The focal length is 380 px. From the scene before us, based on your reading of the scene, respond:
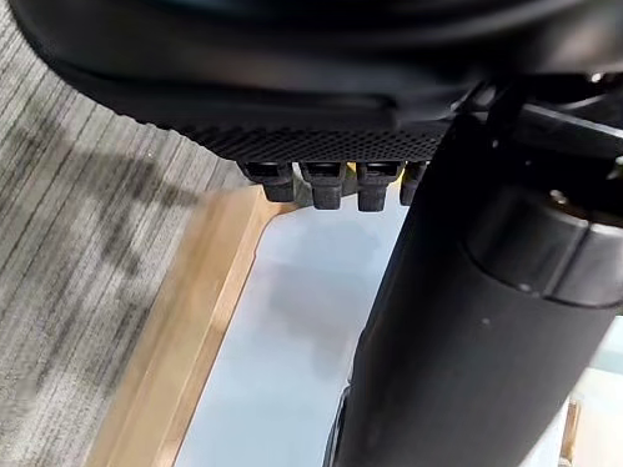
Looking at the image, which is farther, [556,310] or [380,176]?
[380,176]

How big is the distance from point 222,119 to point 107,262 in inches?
22.73

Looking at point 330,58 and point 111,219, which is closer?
point 330,58

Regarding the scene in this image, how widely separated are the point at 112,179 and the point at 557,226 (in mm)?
614

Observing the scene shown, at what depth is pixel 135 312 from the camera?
23.34 inches

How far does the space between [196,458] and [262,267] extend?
19.9cm

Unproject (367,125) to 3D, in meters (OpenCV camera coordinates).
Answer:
(0.010, -0.018, 0.063)

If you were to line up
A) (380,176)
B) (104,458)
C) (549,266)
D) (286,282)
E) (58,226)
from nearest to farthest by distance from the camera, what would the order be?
(549,266) < (380,176) < (286,282) < (104,458) < (58,226)

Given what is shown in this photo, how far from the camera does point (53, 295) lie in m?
0.535

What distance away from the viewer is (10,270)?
0.508 m

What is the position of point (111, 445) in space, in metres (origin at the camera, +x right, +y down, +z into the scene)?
(-0.233, 0.250, 0.472)

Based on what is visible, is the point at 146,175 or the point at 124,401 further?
the point at 146,175

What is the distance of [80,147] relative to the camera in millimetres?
543

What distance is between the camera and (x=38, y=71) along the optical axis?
51.0 cm

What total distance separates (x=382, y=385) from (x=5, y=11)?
0.637 m

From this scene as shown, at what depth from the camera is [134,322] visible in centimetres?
58.8

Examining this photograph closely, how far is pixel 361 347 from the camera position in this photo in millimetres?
64

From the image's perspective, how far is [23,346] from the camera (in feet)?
1.702

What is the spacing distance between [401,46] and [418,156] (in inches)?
1.81

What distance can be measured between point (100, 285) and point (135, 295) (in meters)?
0.048

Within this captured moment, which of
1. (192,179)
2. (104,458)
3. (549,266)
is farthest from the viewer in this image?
(192,179)

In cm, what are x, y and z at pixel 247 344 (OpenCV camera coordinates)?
(-6.5, 11.6, 40.3)

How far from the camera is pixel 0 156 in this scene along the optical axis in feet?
1.622
